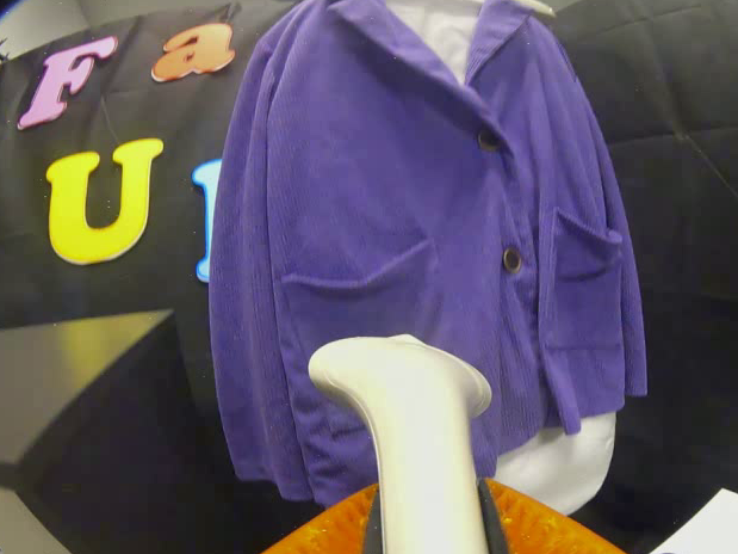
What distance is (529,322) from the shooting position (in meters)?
0.306

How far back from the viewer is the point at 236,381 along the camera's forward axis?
1.057 feet

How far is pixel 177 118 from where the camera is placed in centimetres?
82.8

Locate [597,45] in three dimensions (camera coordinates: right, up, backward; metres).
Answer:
(0.543, 0.724, -0.716)

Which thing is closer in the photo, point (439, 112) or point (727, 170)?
point (439, 112)

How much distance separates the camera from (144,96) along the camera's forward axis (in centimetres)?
79.8

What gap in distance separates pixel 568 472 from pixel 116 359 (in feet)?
1.285

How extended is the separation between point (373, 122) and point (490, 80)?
133mm

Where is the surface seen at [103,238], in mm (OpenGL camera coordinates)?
(-631, 123, -761)

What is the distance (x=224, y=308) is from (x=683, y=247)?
77.9cm

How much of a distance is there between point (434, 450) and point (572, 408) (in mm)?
224

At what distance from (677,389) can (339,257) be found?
746mm

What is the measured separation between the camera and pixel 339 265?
30.2cm

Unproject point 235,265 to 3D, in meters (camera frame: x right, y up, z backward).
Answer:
(-0.114, 0.013, -0.321)

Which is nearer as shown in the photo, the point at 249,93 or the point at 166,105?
the point at 249,93

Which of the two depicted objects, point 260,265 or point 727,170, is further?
point 727,170

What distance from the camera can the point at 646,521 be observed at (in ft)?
1.901

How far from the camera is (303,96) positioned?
0.301 m

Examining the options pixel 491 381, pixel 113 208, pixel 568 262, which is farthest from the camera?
pixel 113 208

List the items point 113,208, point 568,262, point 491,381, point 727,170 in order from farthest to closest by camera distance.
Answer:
point 113,208, point 727,170, point 568,262, point 491,381

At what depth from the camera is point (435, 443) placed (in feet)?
0.394

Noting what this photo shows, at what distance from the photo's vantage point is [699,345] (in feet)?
1.771

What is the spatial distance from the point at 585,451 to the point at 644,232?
0.611 meters
